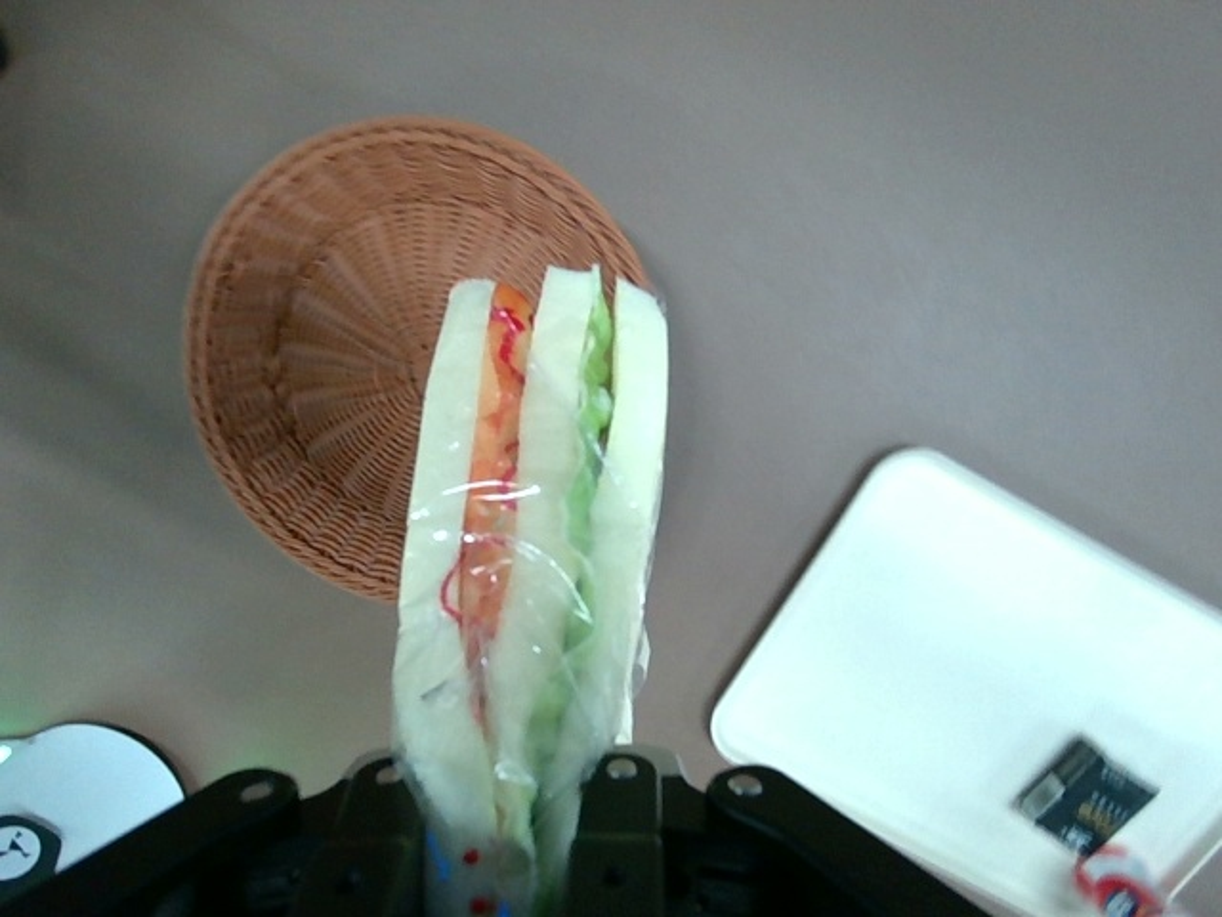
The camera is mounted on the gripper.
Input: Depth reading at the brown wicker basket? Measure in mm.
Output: 475
